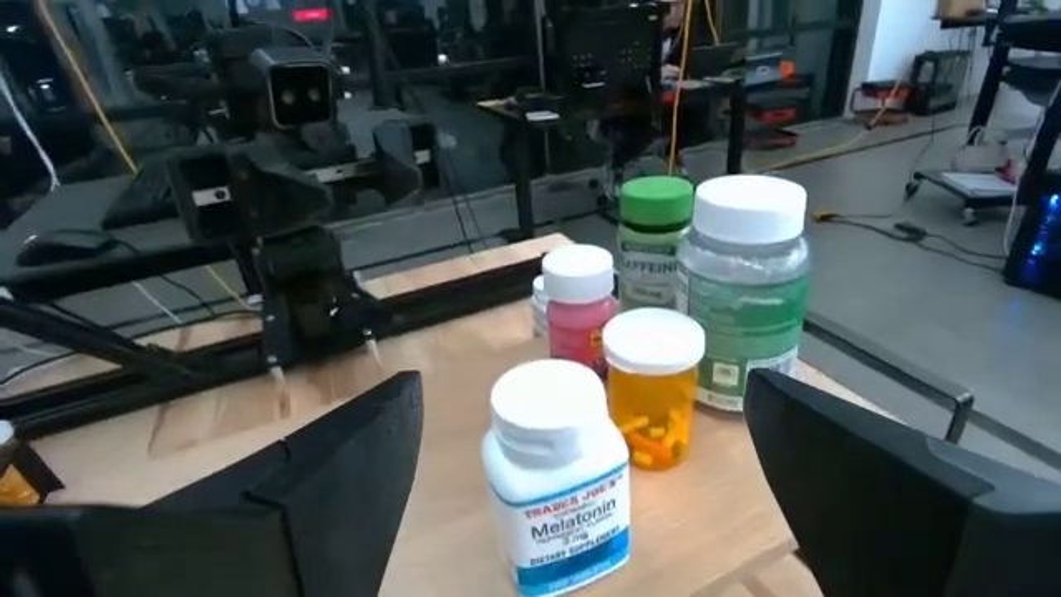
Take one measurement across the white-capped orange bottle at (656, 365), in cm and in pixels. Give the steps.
Physical size: about 7.6 cm
Edge pixels: (649, 308), (670, 466)
Size in the image = sqrt((670 - 649)^2 + (466 - 308)^2) = 159 px
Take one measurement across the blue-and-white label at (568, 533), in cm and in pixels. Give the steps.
Physical size: about 4.7 cm
Edge pixels: (508, 547), (629, 520)
Size in the image = sqrt((629 - 508)^2 + (547 - 520)^2) = 124 px
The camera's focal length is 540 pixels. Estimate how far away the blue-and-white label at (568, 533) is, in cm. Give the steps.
Depth = focal length * physical size / size in the image = 540 * 4.7 / 124 = 20.5 cm
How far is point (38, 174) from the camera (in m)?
2.759
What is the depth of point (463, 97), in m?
3.367
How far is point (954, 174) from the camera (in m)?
3.047
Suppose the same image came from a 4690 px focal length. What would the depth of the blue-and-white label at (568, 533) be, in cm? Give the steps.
Depth = focal length * physical size / size in the image = 4690 * 4.7 / 124 = 177.8 cm
